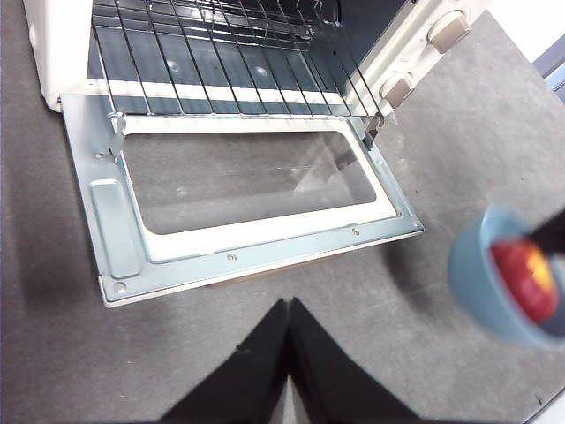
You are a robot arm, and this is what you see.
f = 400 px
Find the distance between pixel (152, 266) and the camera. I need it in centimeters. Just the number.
25.7
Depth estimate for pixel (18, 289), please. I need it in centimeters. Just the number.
25.6
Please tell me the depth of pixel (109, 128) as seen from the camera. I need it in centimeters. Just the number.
29.8
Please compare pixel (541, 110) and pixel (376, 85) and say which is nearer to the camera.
pixel (376, 85)
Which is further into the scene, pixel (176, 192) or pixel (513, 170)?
pixel (513, 170)
